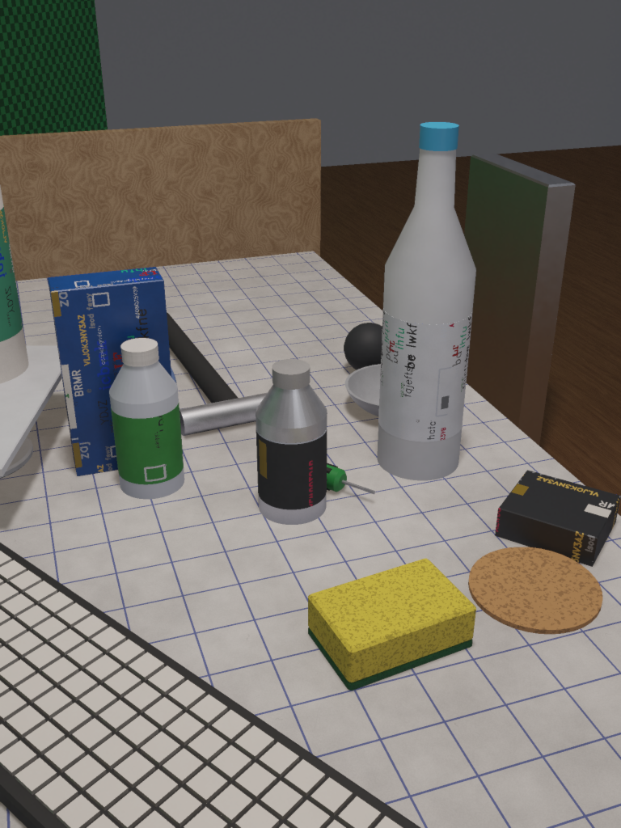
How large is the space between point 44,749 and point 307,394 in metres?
0.320

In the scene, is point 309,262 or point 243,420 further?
point 309,262

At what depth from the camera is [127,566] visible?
0.680m

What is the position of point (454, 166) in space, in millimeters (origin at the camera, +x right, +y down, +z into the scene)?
(113, -195, 693)

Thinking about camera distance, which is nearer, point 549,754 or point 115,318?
point 549,754

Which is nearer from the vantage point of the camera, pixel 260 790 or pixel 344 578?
pixel 260 790

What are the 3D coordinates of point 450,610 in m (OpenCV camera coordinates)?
(0.092, 0.130, 0.581)

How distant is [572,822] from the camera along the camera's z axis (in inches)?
18.84

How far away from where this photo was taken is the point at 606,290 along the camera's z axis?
133.66 inches

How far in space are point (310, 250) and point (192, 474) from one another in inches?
27.19

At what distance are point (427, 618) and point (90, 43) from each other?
212.92 inches

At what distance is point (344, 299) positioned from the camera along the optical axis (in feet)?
3.965

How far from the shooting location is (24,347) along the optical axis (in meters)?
0.846

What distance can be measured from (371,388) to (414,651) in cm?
40.6

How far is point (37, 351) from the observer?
0.891m

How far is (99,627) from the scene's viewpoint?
1.945 feet

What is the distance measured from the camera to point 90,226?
4.190 feet
